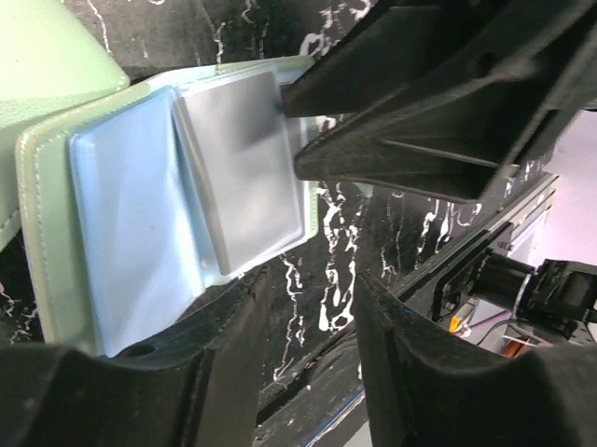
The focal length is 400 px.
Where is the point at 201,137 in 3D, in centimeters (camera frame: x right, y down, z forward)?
(-3.9, -3.5, 16.7)

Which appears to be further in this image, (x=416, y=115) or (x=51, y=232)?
(x=416, y=115)

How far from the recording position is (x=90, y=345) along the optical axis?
135 mm

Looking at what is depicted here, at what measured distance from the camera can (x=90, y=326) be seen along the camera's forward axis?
0.133 m

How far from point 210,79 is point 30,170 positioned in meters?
0.081

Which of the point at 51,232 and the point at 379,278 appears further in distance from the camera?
the point at 379,278

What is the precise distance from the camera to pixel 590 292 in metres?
0.395

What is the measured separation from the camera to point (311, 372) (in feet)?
1.030

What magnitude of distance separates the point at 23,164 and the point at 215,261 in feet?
0.317

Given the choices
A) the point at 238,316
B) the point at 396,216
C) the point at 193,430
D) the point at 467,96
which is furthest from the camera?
the point at 396,216

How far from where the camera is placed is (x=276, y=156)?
0.659ft

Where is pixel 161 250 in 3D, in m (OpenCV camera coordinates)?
(-0.055, 0.011, 0.164)

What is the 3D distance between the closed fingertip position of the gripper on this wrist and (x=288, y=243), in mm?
78

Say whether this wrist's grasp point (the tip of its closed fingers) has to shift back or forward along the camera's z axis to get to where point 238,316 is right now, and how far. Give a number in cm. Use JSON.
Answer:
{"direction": "back", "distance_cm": 5.4}

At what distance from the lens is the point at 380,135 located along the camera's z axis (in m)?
0.154

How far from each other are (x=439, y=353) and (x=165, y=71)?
144 millimetres

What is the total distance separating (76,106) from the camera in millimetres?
118

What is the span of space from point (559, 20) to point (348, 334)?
272 millimetres

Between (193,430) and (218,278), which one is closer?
(193,430)

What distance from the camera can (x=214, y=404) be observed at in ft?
0.231

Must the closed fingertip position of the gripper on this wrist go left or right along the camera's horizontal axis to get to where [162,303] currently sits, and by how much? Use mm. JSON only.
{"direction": "left", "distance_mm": 60}

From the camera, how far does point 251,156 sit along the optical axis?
0.189 m

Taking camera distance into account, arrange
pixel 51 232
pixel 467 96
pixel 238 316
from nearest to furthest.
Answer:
pixel 238 316 < pixel 51 232 < pixel 467 96

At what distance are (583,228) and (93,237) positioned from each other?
30.18 inches

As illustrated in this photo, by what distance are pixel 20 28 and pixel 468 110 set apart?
0.143 meters

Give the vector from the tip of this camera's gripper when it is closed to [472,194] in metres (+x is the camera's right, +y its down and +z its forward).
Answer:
(0.070, -0.032, 0.019)

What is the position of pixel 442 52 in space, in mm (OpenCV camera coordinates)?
(64, -76, 176)
